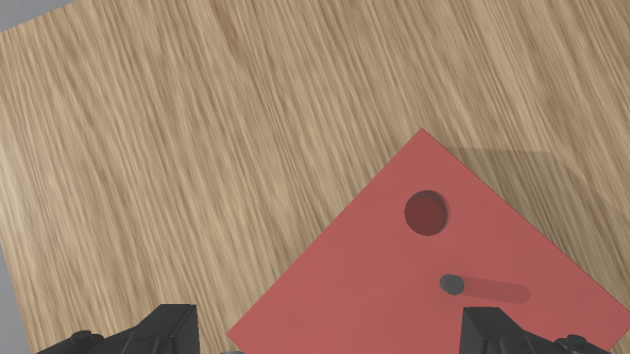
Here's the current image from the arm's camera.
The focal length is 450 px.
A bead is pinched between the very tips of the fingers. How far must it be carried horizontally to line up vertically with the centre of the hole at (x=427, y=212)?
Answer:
Around 2.3 in.
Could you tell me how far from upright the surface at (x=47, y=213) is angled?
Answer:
Around 90 degrees.
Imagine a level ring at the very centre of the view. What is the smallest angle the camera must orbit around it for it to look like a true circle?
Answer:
Around 13 degrees.
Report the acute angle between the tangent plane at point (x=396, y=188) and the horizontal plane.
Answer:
Around 0 degrees.
